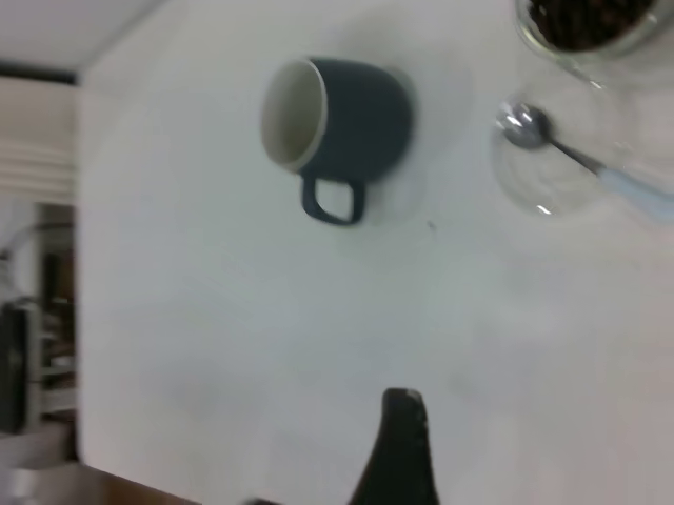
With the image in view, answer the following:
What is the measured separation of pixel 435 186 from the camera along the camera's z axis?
464 millimetres

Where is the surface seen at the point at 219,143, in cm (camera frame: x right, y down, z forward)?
(-11.9, -12.2, 68.3)

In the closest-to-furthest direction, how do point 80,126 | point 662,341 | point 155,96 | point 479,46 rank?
1. point 662,341
2. point 479,46
3. point 155,96
4. point 80,126

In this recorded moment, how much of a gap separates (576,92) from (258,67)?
341 mm

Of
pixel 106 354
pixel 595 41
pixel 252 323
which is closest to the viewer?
pixel 595 41

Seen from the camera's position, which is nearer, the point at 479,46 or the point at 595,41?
the point at 595,41

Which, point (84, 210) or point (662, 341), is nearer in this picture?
point (662, 341)

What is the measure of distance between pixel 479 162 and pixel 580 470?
204 millimetres

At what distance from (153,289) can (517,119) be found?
0.522 metres

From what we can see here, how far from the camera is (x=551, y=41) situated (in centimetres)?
31.7

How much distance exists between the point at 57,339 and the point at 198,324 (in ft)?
2.609

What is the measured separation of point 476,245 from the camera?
1.436 feet

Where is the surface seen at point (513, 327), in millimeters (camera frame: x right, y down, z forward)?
(118, 45, 418)

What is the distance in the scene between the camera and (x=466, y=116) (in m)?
0.444

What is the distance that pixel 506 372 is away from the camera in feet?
1.385

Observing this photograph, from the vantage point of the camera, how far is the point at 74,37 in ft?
2.817

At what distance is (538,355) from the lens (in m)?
0.405

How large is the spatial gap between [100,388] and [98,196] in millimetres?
272

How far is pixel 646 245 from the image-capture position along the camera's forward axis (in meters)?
0.356

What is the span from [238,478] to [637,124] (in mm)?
493

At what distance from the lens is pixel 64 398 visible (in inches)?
54.12

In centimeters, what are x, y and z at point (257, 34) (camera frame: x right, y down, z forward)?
(-7.3, -22.0, 63.2)

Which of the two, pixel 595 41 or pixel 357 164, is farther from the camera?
pixel 357 164
